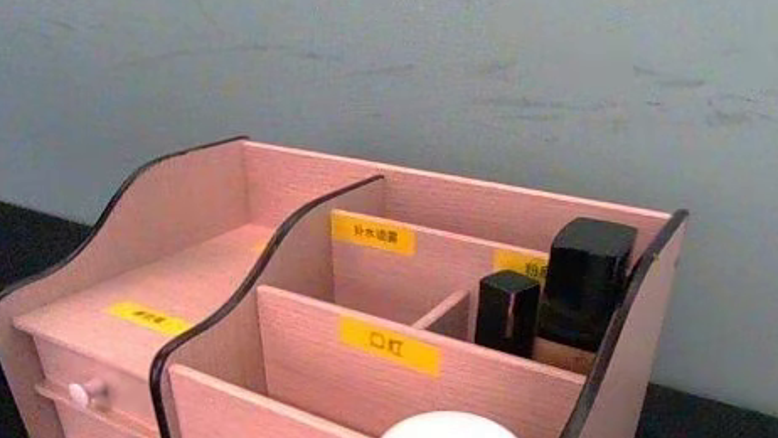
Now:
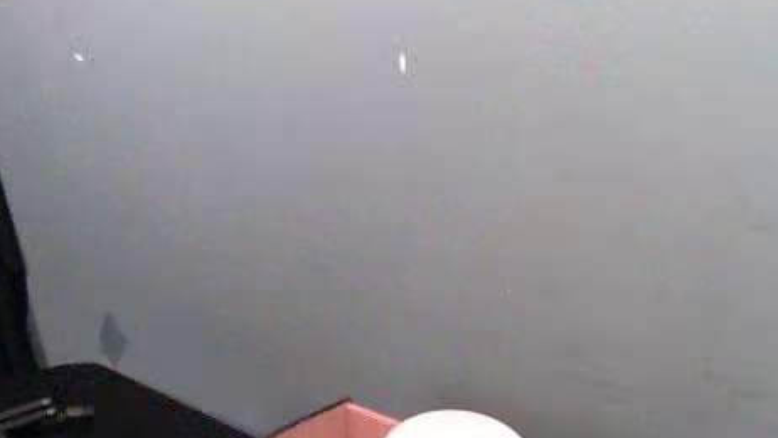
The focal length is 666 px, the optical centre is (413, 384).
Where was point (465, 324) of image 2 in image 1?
[371, 55]
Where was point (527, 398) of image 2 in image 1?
[443, 134]
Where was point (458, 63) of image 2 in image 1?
out of view
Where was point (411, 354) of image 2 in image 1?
[313, 105]
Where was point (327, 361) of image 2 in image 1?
[220, 132]
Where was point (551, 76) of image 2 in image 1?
out of view
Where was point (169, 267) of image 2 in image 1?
[23, 44]
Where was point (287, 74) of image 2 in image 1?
out of view
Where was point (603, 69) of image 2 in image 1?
out of view
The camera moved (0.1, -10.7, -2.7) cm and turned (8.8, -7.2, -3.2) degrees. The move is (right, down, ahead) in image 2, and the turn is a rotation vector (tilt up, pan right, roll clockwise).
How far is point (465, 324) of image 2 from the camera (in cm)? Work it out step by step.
Same point in image 1: (371, 55)
Lens distortion: small
Without the rotation = (371, 55) rotated by (-8.8, 7.2, 3.2) degrees = (470, 174)
Parallax in y = 174 - 324 = -150 px
Pixels from centre = 174 - 384 = -210 px
Depth = (focal length * move down - pixels from centre * move ahead) / parallax = (666 * (-10.7) - (-210) * (-2.7)) / (-150) = (-7126.2 - 567) / (-150) = -7693.2 / (-150) = 51.3 cm
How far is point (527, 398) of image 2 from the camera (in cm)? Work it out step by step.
Same point in image 1: (443, 134)
Lens distortion: small
Without the rotation = (443, 134) rotated by (-8.8, 7.2, 3.2) degrees = (536, 247)
Parallax in y = 247 - 398 = -151 px
Pixels from centre = 247 - 384 = -137 px
Depth = (focal length * move down - pixels from centre * move ahead) / parallax = (666 * (-10.7) - (-137) * (-2.7)) / (-151) = (-7126.2 - 369.9) / (-151) = -7496.1 / (-151) = 49.6 cm
